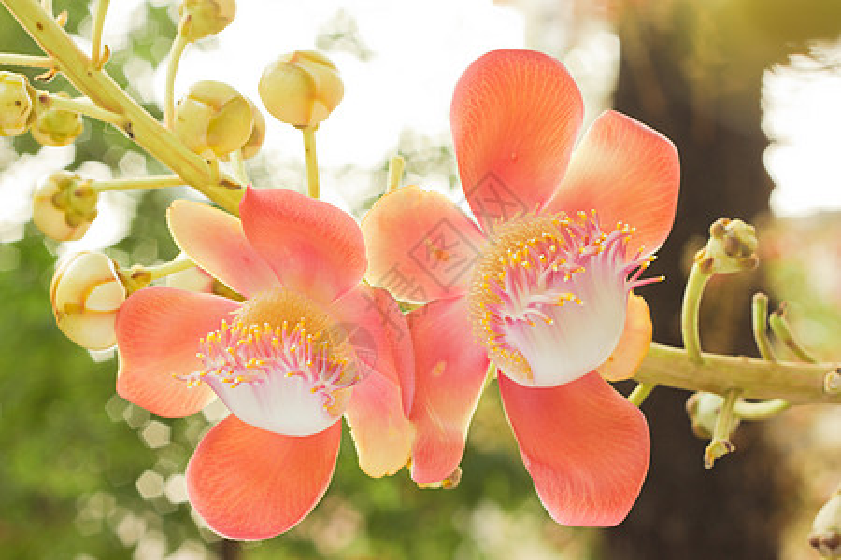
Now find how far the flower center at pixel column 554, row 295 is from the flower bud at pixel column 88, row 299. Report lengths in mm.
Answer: 104 millimeters
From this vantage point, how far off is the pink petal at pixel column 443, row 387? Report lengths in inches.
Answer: 12 inches
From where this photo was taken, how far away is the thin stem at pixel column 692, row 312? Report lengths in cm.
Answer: 33 centimeters
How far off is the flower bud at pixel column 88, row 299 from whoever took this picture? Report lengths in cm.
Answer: 31 centimeters
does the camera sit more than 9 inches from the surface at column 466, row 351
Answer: Yes
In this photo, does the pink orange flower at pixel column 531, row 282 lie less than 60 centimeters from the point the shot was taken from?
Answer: Yes
